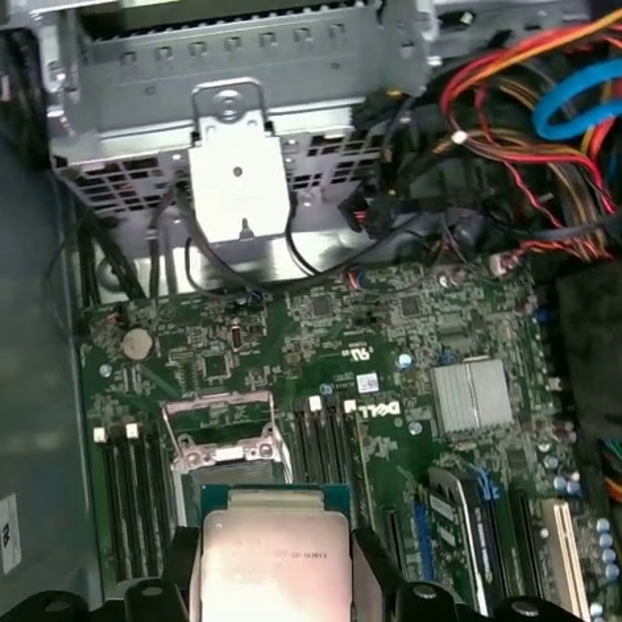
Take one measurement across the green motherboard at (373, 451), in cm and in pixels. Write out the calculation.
Physical size: about 30.6 cm
Edge pixels: (91, 477), (574, 434)
Size in pixels = sqrt((574 - 91)^2 + (477 - 434)^2) = 485 px
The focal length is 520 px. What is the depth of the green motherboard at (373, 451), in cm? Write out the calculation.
Depth = focal length * physical size / size in pixels = 520 * 30.6 / 485 = 32.8 cm
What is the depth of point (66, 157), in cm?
27.7
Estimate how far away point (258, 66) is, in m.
0.277
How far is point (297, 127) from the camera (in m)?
0.276
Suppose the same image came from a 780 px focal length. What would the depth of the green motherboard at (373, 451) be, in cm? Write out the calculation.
Depth = focal length * physical size / size in pixels = 780 * 30.6 / 485 = 49.2 cm
